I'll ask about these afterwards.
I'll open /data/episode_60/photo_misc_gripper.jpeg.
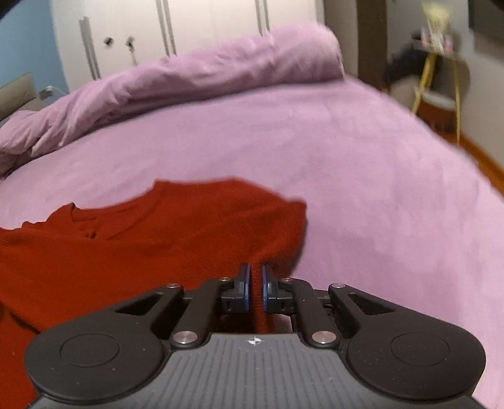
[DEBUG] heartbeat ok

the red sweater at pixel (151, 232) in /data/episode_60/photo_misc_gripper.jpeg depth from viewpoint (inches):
9
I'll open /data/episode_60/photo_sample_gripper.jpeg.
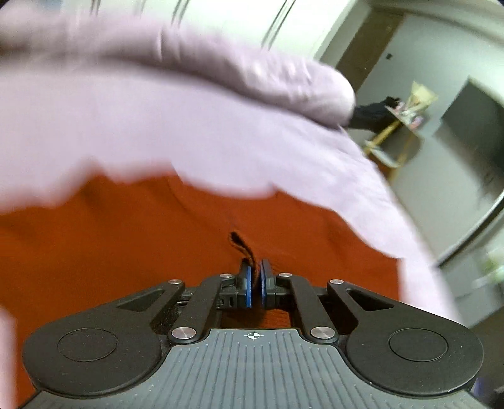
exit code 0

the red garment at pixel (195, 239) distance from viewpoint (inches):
10
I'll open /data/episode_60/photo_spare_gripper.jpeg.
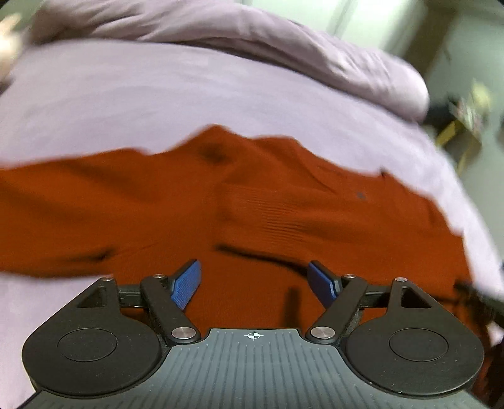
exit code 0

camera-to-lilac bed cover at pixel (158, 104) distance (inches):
11
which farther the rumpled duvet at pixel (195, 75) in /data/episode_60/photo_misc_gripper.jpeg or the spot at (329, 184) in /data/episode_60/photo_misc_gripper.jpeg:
rumpled duvet at pixel (195, 75) in /data/episode_60/photo_misc_gripper.jpeg
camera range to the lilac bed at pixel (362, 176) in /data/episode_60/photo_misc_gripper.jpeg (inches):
10
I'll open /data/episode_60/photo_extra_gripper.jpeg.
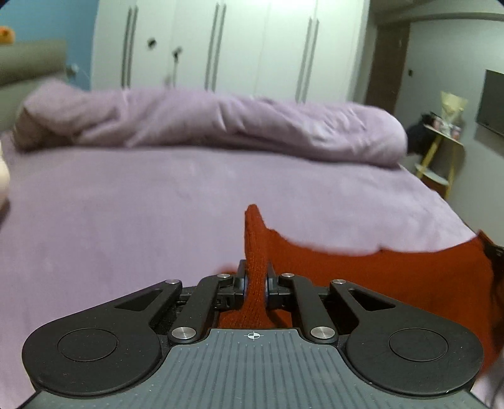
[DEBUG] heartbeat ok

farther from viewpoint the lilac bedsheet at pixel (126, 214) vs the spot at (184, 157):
spot at (184, 157)
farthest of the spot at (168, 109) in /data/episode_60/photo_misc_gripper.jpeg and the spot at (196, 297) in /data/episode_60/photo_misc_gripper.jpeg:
spot at (168, 109) in /data/episode_60/photo_misc_gripper.jpeg
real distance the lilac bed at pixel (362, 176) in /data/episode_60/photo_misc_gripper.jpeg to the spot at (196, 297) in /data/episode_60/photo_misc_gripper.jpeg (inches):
9
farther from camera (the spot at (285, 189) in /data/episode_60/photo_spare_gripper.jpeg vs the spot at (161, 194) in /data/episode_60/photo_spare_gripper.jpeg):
spot at (285, 189) in /data/episode_60/photo_spare_gripper.jpeg
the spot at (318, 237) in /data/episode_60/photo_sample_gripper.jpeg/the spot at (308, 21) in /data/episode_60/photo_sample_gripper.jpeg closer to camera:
spot at (318, 237) in /data/episode_60/photo_sample_gripper.jpeg
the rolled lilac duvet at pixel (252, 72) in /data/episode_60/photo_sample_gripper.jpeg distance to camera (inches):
25
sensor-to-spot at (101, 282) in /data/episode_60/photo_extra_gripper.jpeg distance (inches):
10
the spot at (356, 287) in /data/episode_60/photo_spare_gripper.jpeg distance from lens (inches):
4
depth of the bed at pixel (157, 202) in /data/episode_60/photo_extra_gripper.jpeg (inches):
17
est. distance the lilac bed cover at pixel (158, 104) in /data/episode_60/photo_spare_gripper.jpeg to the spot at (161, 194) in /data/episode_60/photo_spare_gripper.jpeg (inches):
7
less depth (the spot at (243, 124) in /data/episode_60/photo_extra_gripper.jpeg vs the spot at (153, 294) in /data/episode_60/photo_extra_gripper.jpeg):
spot at (153, 294) in /data/episode_60/photo_extra_gripper.jpeg
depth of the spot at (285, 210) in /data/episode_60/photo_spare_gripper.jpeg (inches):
8
